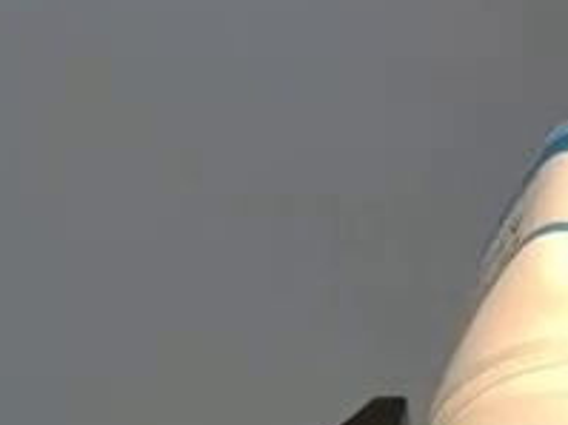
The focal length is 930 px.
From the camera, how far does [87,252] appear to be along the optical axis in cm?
25.4

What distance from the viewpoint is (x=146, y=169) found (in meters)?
0.25

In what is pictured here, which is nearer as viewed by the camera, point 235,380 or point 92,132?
point 235,380

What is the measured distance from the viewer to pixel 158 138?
24.8 cm

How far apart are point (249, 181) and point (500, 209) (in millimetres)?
63

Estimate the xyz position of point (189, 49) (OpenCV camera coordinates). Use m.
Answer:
(-0.021, -0.040, 0.246)

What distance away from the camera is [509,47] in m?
0.21

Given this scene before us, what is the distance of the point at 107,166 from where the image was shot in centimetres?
25.3

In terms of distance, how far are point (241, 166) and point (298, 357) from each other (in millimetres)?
49

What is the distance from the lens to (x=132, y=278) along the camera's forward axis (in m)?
0.25

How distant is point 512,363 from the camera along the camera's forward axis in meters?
0.09

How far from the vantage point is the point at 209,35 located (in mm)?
243

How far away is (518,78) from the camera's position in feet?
0.69

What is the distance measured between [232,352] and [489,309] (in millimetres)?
139

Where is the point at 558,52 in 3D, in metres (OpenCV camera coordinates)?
(0.062, -0.037, 0.206)

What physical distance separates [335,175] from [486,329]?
0.426 feet

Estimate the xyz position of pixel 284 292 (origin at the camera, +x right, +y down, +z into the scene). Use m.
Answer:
(0.001, 0.019, 0.230)

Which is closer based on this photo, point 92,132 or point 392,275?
point 392,275

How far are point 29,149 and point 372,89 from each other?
0.09 metres
